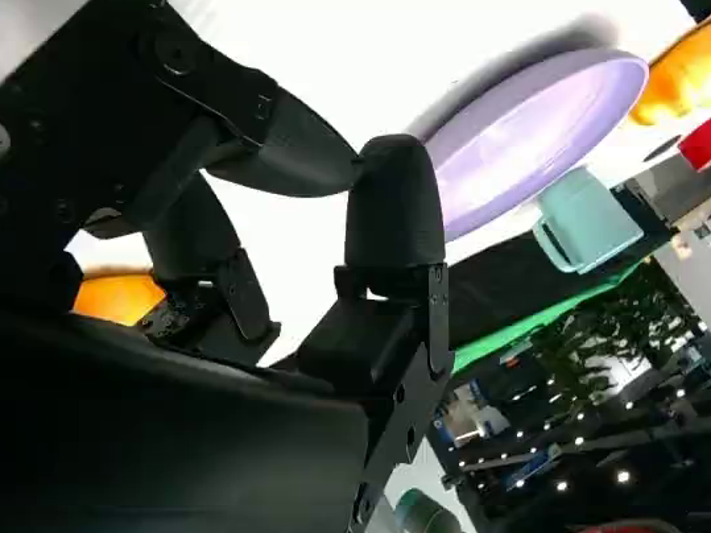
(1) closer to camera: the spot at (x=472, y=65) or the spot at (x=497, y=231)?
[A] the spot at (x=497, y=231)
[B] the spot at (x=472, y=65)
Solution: B
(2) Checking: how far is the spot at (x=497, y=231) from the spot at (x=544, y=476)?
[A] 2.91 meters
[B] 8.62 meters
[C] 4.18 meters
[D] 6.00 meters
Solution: C
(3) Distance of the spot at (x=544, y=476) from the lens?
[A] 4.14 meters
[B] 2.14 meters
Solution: A
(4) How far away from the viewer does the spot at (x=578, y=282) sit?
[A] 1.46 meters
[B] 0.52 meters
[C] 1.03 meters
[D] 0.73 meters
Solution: C
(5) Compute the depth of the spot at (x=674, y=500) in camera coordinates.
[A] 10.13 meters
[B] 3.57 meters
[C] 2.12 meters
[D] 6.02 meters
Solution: B
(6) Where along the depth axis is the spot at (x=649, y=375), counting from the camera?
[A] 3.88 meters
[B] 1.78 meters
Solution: A
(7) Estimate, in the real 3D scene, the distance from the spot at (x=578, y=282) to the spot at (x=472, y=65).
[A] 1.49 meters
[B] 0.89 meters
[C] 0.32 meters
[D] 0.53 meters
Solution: B
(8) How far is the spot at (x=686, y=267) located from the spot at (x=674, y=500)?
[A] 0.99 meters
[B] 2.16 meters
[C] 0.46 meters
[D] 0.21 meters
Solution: B
